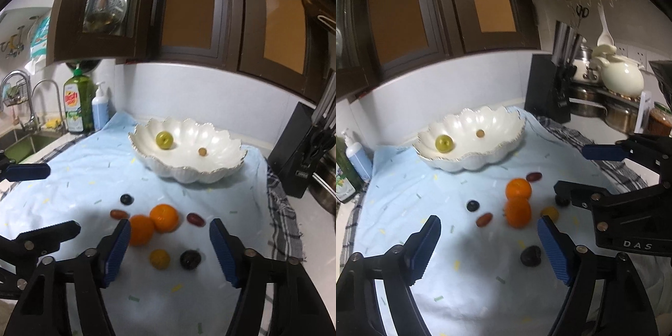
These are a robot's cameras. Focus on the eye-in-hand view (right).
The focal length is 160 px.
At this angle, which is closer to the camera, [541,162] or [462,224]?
[462,224]

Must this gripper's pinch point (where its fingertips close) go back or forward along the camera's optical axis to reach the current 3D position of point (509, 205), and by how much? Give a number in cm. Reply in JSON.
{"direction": "forward", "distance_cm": 8.9}

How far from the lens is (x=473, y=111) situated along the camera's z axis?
20.28 inches

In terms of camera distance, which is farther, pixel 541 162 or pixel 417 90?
pixel 417 90

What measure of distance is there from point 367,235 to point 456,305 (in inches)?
9.36

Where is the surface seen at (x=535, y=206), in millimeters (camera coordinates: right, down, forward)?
(52, 63, 253)

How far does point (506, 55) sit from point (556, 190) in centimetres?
52.6

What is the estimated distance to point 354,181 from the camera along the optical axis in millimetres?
312

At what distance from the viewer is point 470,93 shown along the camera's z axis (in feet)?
1.57

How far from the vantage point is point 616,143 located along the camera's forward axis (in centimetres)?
14.0

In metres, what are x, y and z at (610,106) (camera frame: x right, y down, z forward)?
(0.363, -0.208, 0.420)

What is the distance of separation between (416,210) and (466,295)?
0.19 meters

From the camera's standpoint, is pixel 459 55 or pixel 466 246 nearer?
pixel 466 246

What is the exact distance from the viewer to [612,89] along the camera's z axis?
369 millimetres

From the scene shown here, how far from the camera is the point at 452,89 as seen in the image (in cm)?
44.1

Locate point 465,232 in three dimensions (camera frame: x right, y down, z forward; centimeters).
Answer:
(-5.8, 10.0, 22.7)

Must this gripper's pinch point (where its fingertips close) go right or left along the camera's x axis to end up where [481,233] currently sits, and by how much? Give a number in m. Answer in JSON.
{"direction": "left", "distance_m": 0.021}

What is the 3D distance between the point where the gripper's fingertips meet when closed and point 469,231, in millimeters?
122

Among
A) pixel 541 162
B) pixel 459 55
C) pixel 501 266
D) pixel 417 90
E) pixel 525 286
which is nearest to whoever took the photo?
pixel 525 286

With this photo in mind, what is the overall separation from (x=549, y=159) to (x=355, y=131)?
56.4cm

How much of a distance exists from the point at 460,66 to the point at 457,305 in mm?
568

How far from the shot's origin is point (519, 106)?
1.904 ft

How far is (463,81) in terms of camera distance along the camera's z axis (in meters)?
0.45

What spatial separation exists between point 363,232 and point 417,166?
22.6cm

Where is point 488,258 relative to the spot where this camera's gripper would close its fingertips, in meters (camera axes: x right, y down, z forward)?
(-0.006, 0.082, 0.063)

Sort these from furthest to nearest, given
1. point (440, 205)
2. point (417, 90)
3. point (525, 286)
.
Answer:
point (417, 90) → point (440, 205) → point (525, 286)

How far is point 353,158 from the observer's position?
11.80 inches
